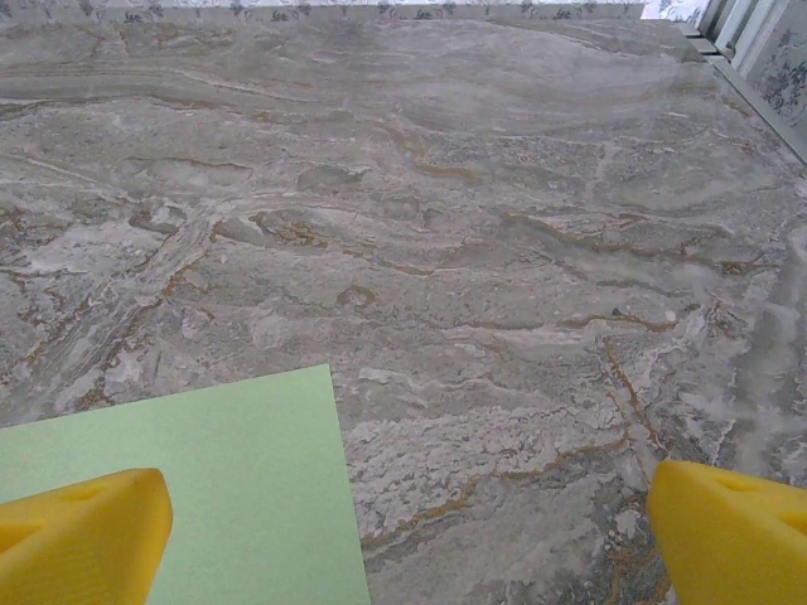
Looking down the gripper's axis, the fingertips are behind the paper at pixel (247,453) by five centimetres.
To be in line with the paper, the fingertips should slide five centimetres left.
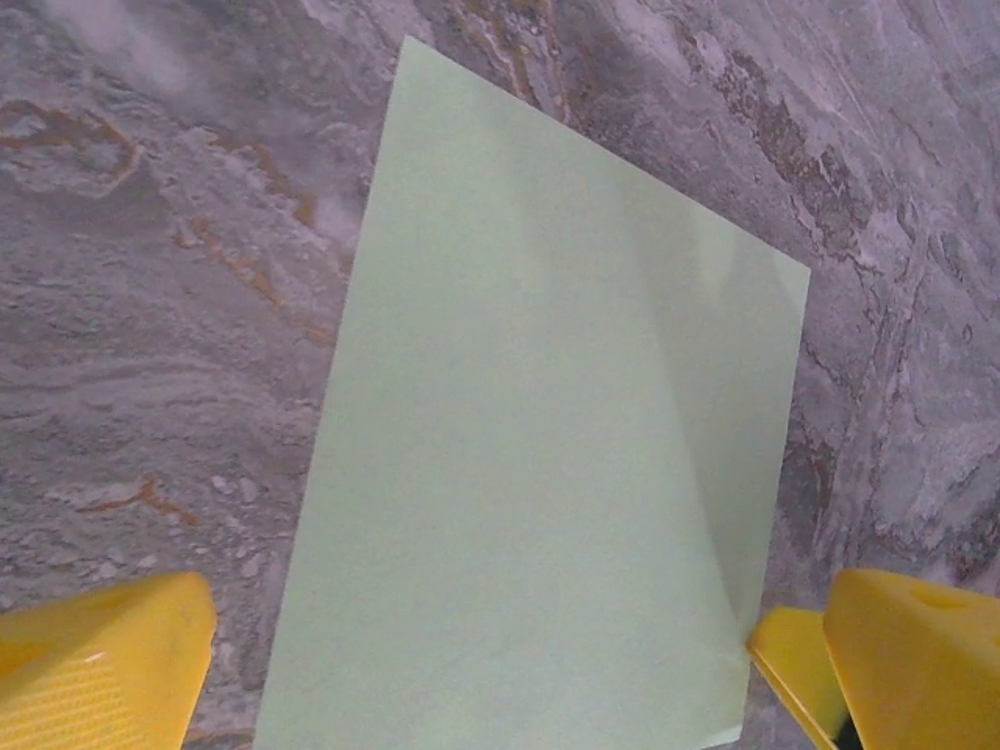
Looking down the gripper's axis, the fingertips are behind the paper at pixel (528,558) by seven centimetres.
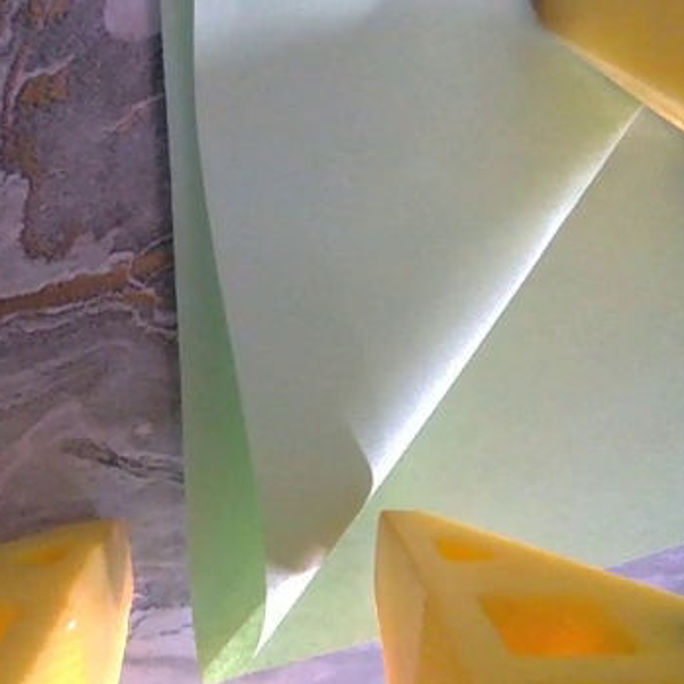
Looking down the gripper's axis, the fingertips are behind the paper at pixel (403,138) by two centimetres.
